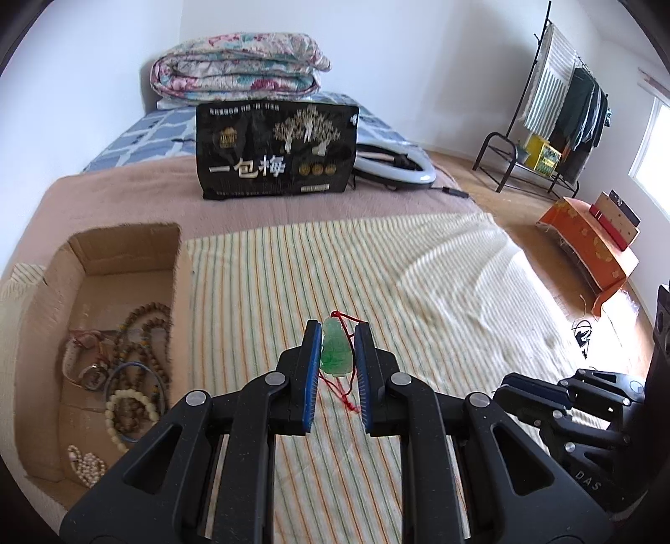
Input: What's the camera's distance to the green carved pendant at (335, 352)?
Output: 12.2 centimetres, roughly.
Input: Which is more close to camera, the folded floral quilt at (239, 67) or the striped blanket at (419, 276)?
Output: The striped blanket is closer to the camera.
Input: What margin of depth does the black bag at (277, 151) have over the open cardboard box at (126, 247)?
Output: Looks like 13.3 centimetres.
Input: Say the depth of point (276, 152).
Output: It's 34.1 centimetres away.
